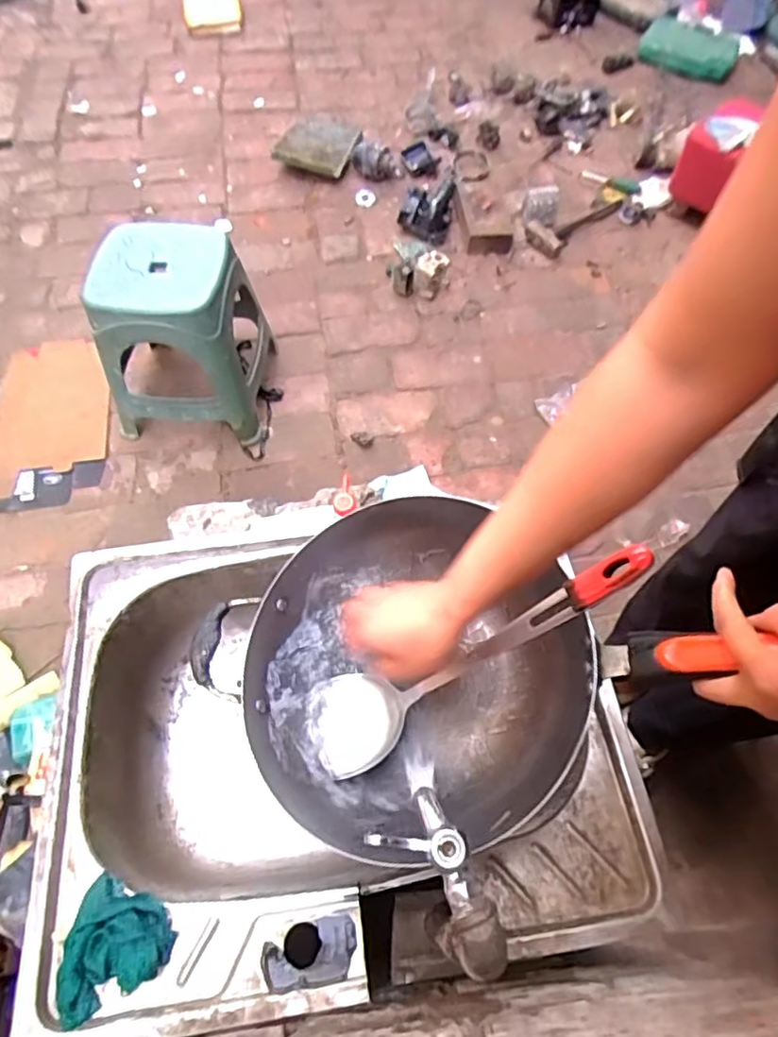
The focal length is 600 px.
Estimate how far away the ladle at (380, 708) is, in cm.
53.2
